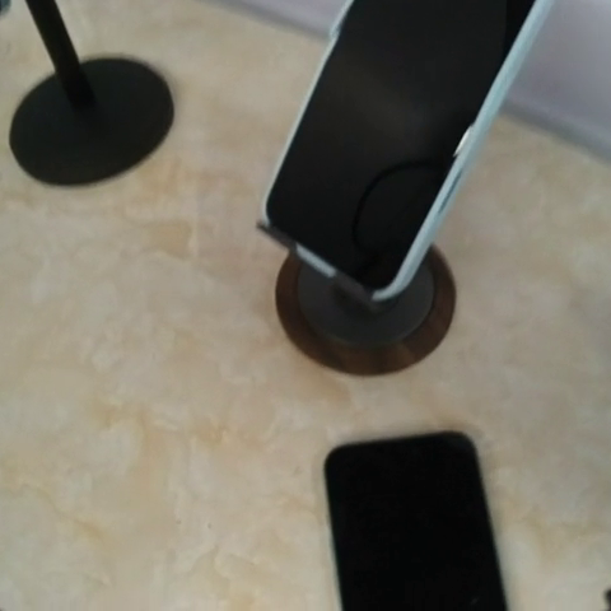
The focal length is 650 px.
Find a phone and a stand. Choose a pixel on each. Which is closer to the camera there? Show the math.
Phone: pixel (411, 531), depth ~ 27.2 cm
Stand: pixel (92, 121), depth ~ 40.1 cm
Depths: 27.2 < 40.1
Closer to the camera: phone
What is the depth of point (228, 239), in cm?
36.5
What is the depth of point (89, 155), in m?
0.390
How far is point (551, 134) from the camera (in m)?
0.390
